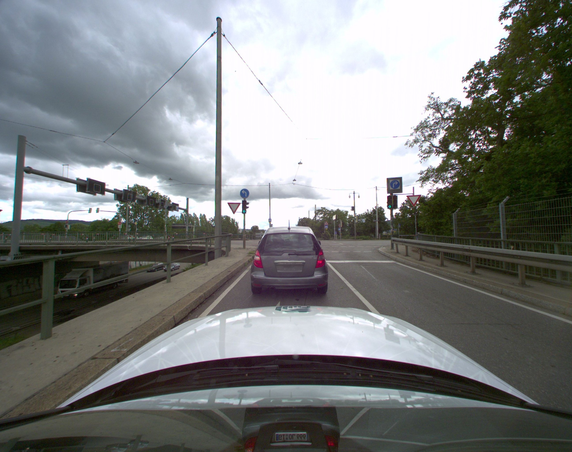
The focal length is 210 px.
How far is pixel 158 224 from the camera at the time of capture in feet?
247

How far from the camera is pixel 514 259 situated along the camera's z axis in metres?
5.03

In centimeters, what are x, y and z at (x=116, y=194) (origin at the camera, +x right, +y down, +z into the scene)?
(-1951, -331, 2412)

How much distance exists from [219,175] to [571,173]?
1722 cm

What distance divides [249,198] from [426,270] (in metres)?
10.4

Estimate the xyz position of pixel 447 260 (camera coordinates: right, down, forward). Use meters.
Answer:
(6.33, 1.44, 8.61)

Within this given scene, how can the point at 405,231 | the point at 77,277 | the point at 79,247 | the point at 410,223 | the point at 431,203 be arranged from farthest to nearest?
the point at 405,231
the point at 410,223
the point at 77,277
the point at 79,247
the point at 431,203

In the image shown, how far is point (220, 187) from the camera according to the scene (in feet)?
33.8

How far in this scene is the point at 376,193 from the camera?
46055 millimetres

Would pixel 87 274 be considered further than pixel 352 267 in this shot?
Yes

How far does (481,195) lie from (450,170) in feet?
25.7

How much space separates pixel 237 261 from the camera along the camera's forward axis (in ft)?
28.0

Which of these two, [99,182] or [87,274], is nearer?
[99,182]

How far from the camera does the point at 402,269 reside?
759 cm

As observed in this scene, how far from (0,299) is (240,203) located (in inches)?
1331

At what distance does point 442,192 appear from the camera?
1557 cm

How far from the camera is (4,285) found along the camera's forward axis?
82.7 feet

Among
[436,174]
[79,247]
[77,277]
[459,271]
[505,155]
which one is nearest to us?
[459,271]

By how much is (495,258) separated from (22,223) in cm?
2619

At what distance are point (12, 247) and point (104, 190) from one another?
8502mm

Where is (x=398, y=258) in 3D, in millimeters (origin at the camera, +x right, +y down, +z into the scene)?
(4948, 1536, 9757)

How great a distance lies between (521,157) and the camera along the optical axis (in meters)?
8.07

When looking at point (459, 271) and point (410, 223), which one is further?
point (410, 223)
